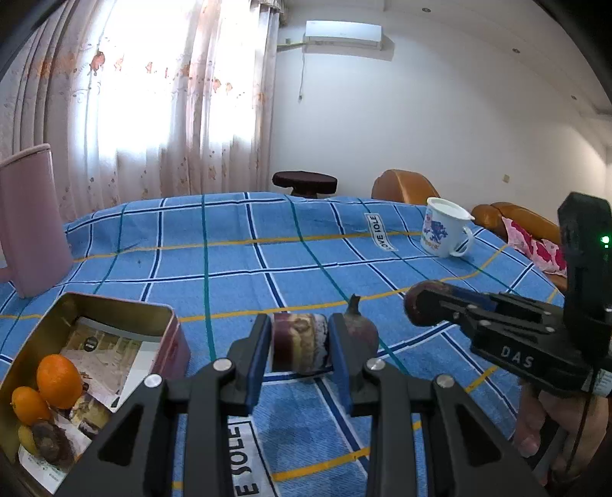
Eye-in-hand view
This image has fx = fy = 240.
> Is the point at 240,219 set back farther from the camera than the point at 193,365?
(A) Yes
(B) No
(A)
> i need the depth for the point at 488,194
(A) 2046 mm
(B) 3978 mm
(A)
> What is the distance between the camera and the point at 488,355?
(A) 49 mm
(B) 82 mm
(B)
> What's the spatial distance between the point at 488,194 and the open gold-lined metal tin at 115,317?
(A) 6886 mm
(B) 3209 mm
(B)
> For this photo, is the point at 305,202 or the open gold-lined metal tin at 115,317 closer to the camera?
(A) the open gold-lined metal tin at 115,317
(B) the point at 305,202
(A)
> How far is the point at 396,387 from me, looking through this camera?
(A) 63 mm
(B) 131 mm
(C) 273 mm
(A)
